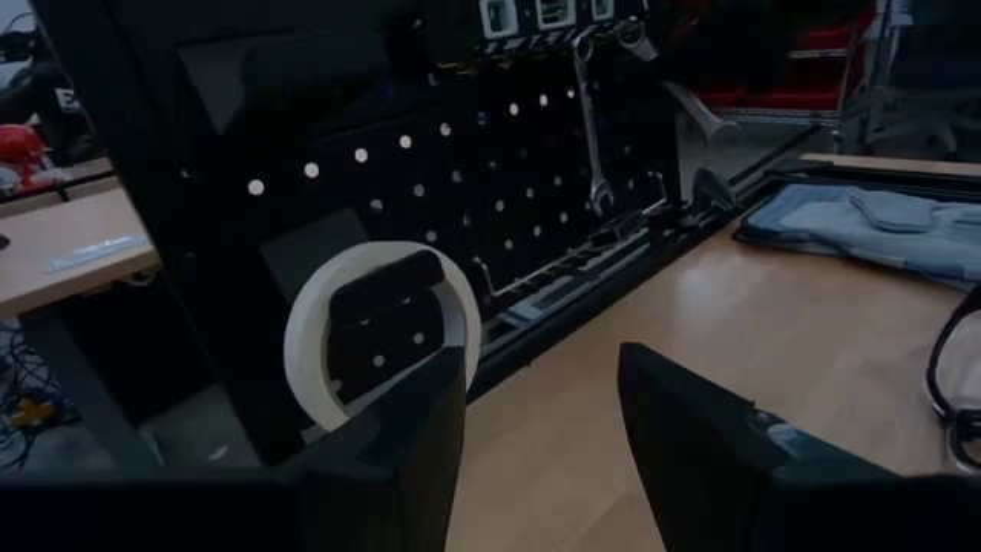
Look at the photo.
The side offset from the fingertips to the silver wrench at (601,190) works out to 8 centimeters to the right.
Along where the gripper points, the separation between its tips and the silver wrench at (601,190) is 33 centimeters.
